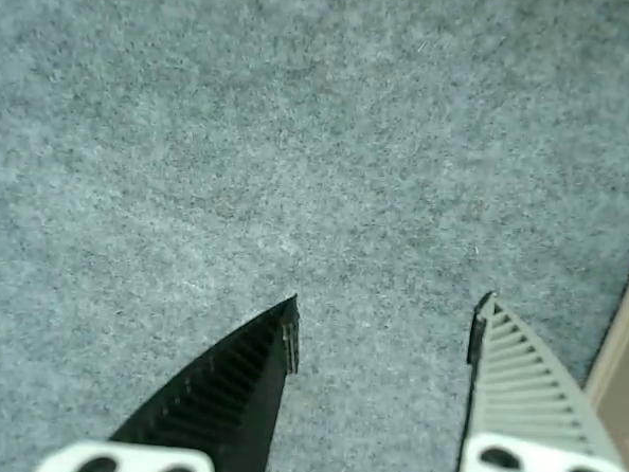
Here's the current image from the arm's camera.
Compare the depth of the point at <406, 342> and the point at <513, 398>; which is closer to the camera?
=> The point at <513, 398> is nearer.
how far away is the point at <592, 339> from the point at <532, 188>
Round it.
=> Estimated: 0.06 meters.
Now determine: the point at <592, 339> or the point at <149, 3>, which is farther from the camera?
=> The point at <592, 339> is further.
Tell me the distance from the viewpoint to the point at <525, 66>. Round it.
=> Roughly 0.16 meters from the viewpoint.
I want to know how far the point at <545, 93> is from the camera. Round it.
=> Roughly 0.16 meters.
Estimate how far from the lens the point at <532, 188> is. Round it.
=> Roughly 0.17 meters from the viewpoint.
